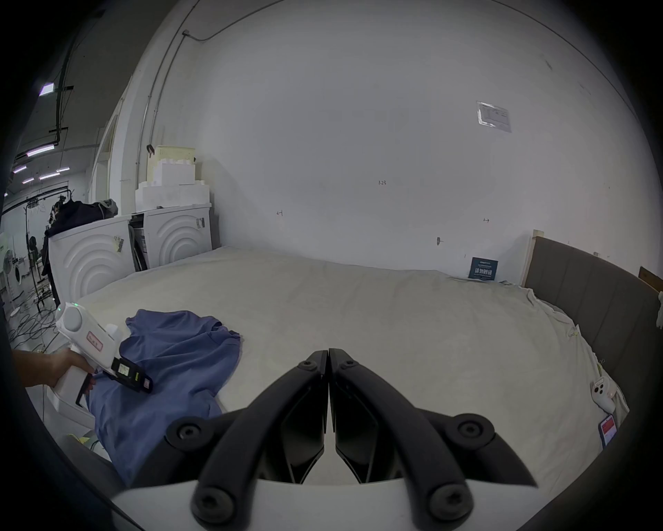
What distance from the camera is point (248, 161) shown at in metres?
1.22

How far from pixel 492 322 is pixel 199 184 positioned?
1890mm

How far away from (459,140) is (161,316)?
4.956 feet

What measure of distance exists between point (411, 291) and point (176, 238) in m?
1.44

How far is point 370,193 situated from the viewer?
3.379 ft

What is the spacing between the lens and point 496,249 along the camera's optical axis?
86.5cm

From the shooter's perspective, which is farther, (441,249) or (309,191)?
(309,191)

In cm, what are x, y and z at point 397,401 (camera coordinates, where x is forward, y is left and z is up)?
(5.6, -2.3, -4.8)

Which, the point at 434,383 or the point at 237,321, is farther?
the point at 237,321

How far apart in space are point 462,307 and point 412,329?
266mm

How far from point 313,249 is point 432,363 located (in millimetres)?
987

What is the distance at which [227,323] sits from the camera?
0.49m

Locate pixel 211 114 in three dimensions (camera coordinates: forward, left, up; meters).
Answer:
(1.198, 1.089, 1.369)

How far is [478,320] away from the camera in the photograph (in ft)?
1.67

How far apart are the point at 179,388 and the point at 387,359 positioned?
1.481 ft

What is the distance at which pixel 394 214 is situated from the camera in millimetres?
1020

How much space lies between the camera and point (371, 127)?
35.86 inches

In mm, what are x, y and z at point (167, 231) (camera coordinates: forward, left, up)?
(976, 1069, 227)

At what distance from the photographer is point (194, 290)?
64.8cm

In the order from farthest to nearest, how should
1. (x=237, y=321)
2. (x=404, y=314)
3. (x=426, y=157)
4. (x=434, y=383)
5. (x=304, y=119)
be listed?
(x=304, y=119) > (x=426, y=157) > (x=404, y=314) > (x=237, y=321) > (x=434, y=383)

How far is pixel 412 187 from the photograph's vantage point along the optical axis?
3.106 feet

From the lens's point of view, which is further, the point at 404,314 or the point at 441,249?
the point at 441,249

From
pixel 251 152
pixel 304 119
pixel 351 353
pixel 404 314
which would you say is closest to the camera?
pixel 351 353
